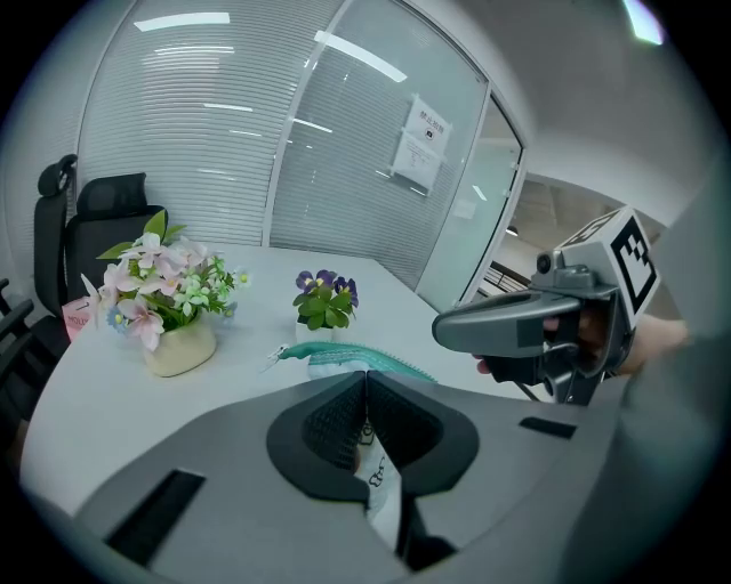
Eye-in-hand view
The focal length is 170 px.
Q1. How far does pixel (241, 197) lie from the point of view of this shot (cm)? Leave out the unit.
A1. 57.2

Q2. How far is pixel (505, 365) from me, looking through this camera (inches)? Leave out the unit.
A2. 4.9

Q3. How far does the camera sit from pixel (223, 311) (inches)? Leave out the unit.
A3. 7.6

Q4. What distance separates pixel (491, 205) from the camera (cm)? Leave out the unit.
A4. 140.3

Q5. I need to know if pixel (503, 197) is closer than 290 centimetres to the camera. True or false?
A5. True

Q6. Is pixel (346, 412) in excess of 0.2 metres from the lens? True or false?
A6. False

